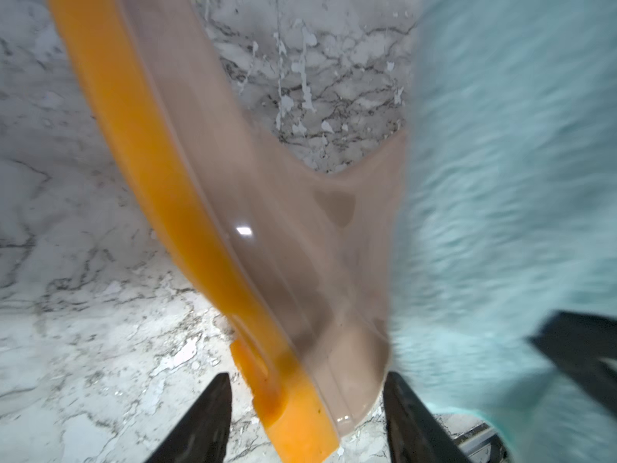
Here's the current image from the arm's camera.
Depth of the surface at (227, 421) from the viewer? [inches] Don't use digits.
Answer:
four inches
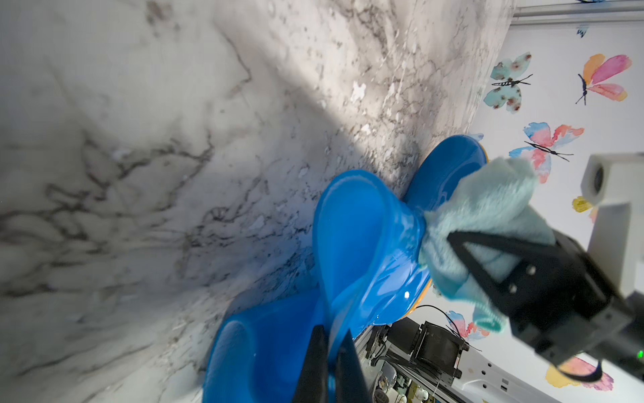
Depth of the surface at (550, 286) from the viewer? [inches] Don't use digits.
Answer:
seven inches
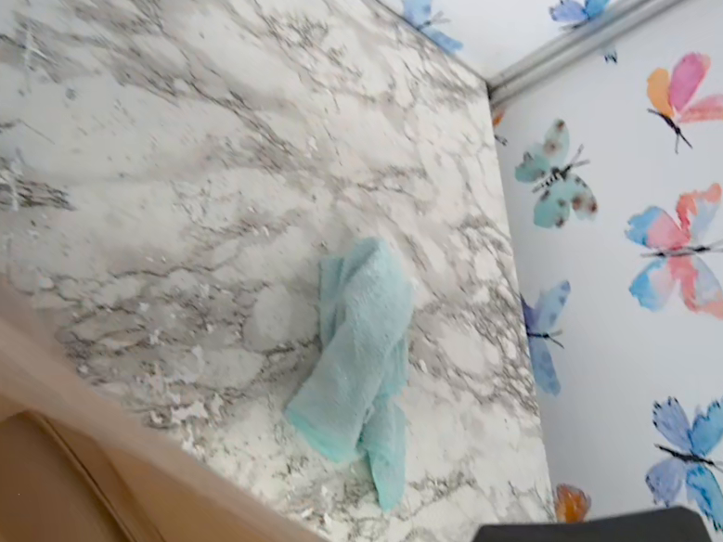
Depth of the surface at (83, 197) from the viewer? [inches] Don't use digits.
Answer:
sixteen inches
